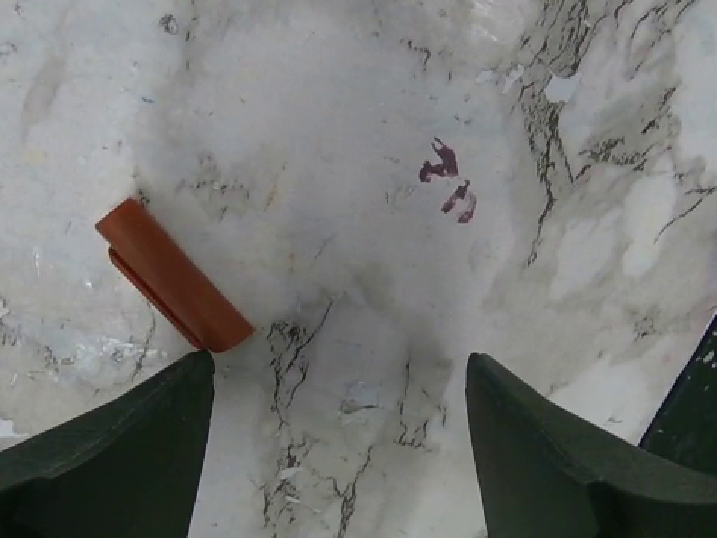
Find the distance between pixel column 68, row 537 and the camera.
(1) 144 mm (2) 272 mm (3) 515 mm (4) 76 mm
(4) 76 mm
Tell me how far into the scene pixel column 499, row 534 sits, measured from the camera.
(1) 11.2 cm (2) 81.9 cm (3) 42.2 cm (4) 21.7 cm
(1) 11.2 cm
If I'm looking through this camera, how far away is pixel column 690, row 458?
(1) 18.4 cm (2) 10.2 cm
(1) 18.4 cm
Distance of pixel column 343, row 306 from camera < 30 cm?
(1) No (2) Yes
(2) Yes
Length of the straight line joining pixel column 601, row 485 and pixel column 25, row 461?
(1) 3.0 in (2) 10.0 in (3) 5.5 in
(1) 3.0 in
